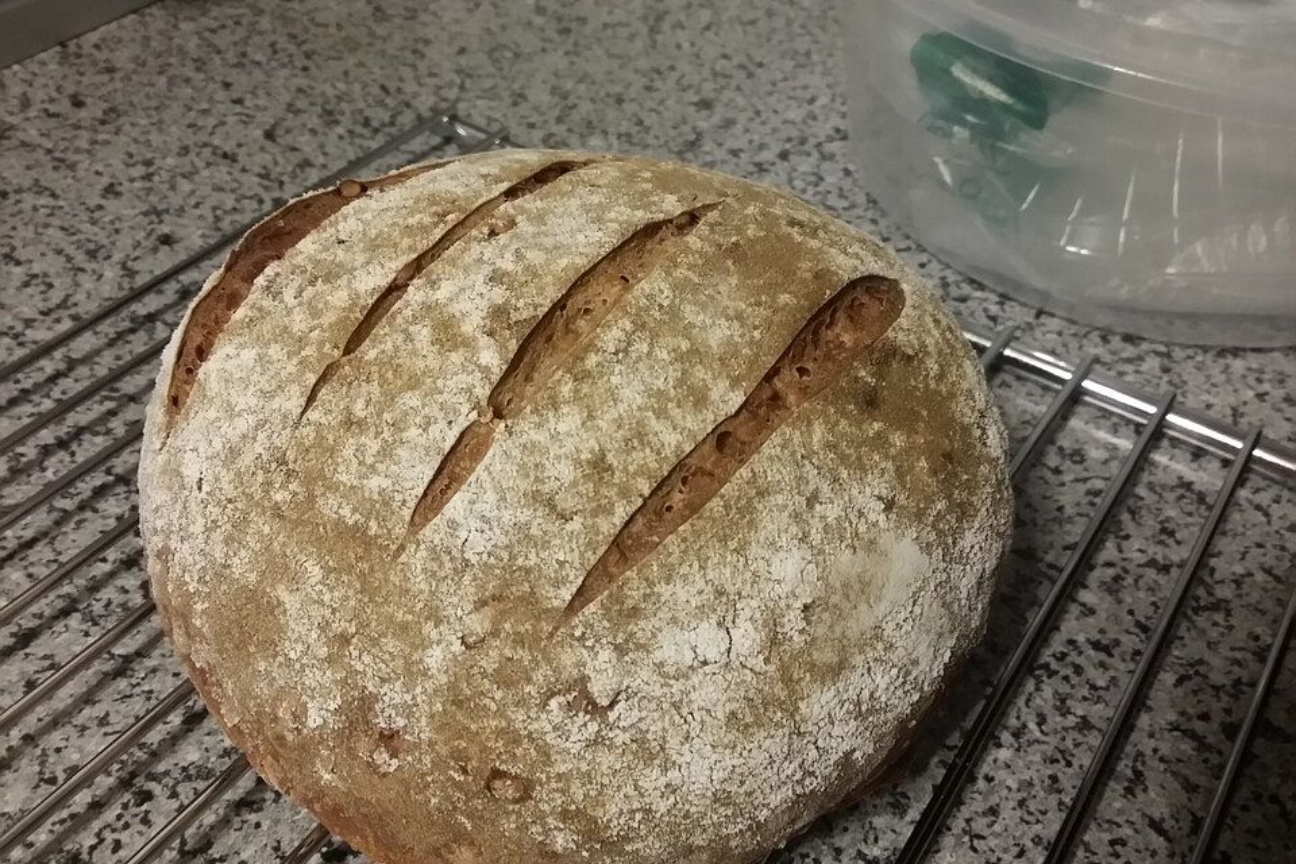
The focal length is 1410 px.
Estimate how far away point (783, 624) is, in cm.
32.5
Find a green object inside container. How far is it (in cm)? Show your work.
Location: (983, 88)
Endpoints: (909, 58), (1049, 114)
Span in pixels = sqrt((1049 - 909)^2 + (114 - 58)^2) = 151 px
Actual span ≈ 5.0 cm
Depth = focal length * actual span / span in pixels = 1410 * 5.0 / 151 = 46.7 cm
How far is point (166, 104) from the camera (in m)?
0.569
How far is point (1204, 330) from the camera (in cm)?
48.6
